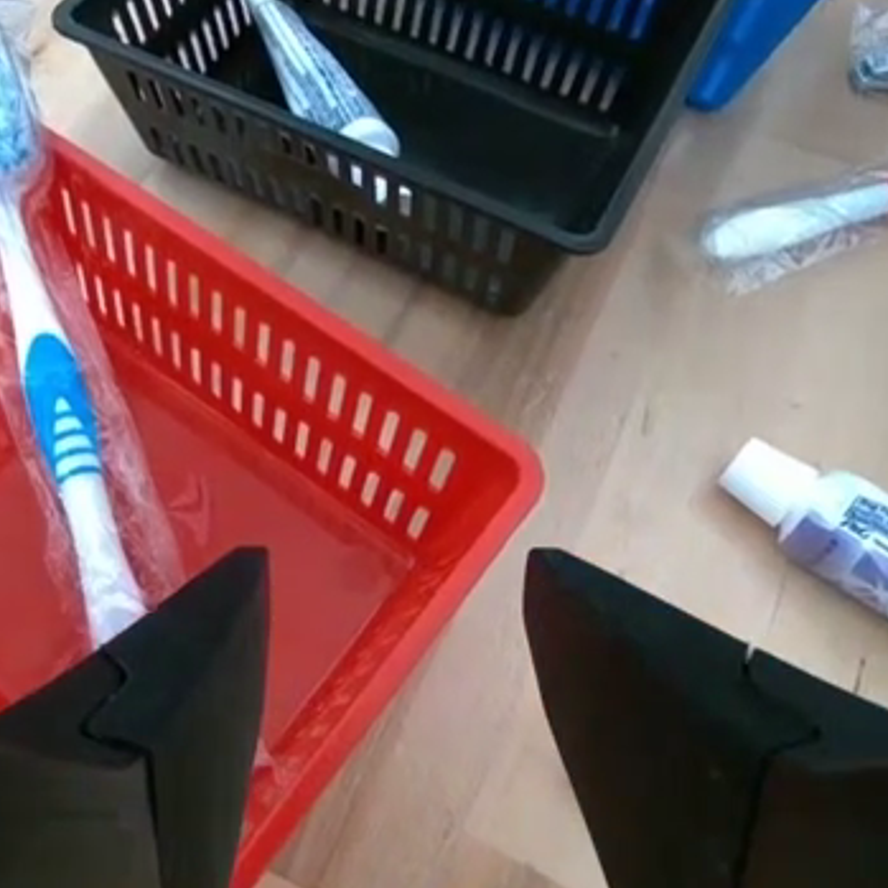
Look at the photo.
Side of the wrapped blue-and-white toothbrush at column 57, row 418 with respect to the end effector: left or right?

The answer is left.

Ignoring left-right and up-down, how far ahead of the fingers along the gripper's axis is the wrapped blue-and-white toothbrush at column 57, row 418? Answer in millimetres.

About 68 millimetres, forward only.

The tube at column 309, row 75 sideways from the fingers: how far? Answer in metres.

Something like 0.016 metres to the left.

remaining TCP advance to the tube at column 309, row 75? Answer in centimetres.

Around 17.1 centimetres forward.

